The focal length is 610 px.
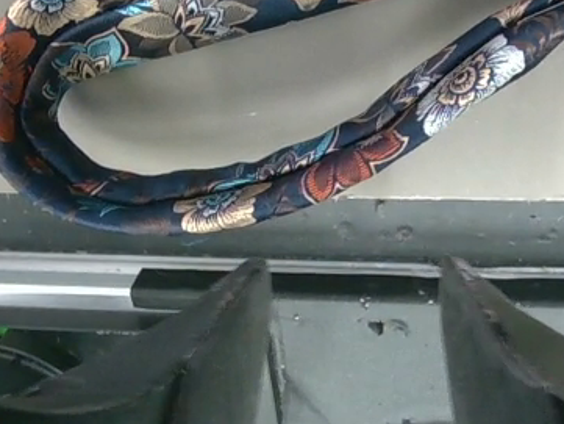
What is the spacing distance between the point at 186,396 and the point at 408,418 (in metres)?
0.17

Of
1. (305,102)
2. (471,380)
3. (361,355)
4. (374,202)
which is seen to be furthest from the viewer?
(361,355)

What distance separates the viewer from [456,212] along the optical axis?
0.19m

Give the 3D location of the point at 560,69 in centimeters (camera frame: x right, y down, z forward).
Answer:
(7.3, -3.8, 15.3)

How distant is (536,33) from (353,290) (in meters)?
0.11

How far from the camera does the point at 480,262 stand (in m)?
0.20

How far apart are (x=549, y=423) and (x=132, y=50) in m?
0.14

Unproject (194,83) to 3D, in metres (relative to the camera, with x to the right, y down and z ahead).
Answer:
(-0.024, -0.036, 0.175)

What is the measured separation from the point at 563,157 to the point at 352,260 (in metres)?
0.08

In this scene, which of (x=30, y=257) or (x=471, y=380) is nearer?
(x=471, y=380)

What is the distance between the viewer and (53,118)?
173 mm

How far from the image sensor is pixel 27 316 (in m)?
0.23

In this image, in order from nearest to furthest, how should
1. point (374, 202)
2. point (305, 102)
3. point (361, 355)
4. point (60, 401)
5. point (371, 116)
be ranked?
point (60, 401) < point (371, 116) < point (305, 102) < point (374, 202) < point (361, 355)

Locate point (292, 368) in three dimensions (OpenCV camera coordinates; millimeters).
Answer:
(4, 58, 229)

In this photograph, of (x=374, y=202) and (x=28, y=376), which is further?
(x=28, y=376)

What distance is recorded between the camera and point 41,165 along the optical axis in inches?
6.35

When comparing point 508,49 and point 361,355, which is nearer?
point 508,49

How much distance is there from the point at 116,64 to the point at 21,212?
0.269ft

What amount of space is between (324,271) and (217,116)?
6.8 centimetres

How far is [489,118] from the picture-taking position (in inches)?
6.46

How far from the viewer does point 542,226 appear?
0.19m

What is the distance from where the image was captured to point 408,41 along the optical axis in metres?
0.16

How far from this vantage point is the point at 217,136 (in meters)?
0.18
